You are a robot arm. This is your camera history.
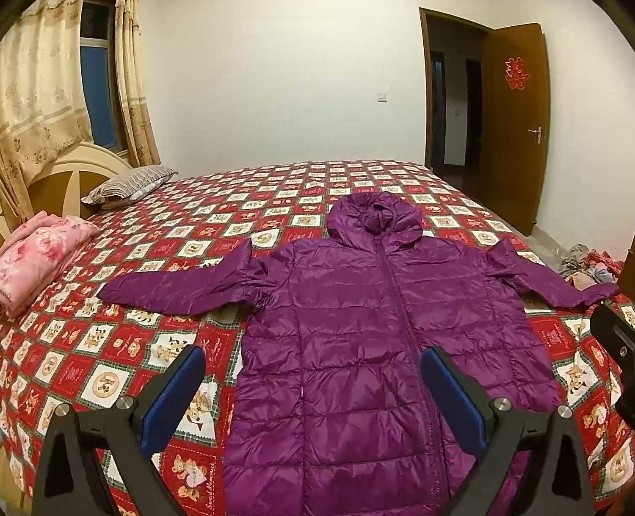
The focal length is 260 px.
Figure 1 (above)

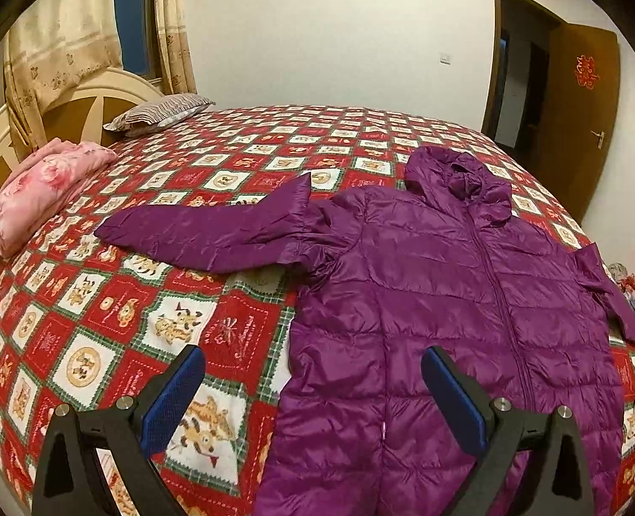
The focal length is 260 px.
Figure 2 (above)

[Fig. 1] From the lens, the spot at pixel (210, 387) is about 30.4 cm away.
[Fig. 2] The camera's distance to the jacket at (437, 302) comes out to 26.7 cm.
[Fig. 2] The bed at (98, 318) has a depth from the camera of 24.7 cm.
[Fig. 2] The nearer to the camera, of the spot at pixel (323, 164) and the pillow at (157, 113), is the spot at pixel (323, 164).
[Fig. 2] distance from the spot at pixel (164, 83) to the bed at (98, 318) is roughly 181.1 cm
